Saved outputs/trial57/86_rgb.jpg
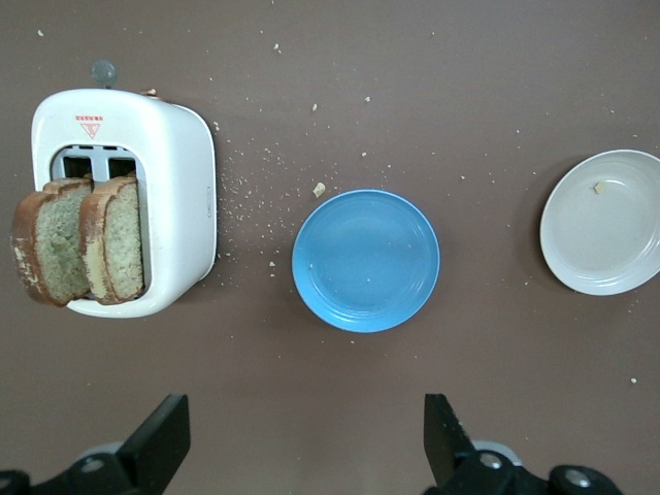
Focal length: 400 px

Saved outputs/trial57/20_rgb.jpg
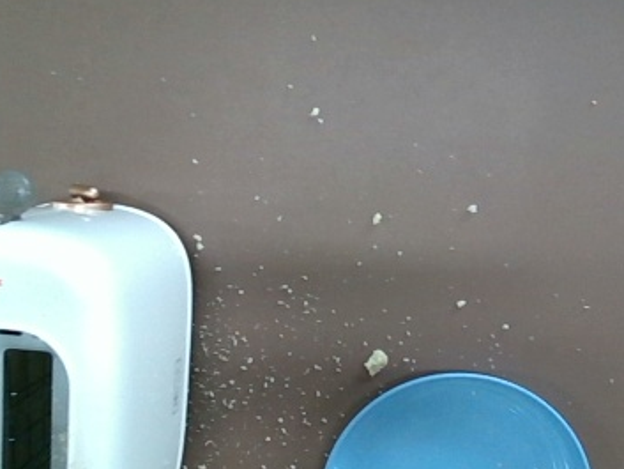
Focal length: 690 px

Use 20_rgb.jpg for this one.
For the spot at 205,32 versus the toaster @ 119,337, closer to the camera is the toaster @ 119,337.
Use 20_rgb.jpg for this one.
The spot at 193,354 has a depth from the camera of 0.509 metres.
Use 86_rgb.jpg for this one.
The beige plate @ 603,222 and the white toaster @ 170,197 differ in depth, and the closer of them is the white toaster.
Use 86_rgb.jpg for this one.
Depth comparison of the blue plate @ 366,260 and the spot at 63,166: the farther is the blue plate @ 366,260.
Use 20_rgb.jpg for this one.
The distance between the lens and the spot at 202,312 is 0.506 metres.
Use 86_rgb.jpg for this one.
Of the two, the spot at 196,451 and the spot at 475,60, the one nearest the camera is the spot at 475,60.
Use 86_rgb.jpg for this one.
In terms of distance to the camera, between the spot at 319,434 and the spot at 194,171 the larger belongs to the spot at 319,434.
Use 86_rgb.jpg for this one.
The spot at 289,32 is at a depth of 0.493 metres.
